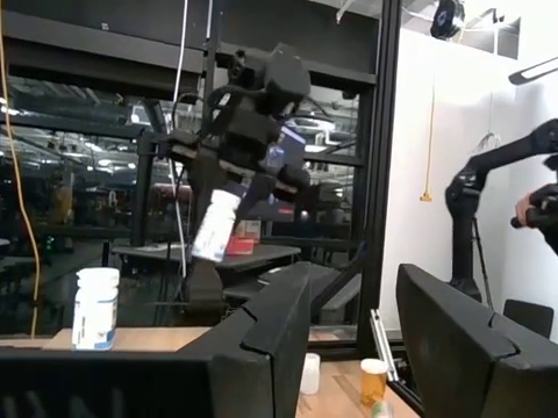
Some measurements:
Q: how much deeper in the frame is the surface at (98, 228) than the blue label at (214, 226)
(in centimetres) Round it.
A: 269 centimeters.
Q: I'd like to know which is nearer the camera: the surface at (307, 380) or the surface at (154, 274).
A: The surface at (307, 380).
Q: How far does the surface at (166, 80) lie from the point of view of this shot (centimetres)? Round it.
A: 278 centimeters.
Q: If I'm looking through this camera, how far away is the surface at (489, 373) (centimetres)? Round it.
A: 5 centimeters.
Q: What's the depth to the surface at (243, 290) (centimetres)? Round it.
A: 110 centimeters.
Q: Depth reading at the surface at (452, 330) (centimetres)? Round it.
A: 7 centimeters.
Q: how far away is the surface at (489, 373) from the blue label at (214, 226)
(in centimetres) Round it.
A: 42 centimeters.
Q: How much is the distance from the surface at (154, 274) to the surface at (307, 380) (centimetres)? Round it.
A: 75 centimeters.
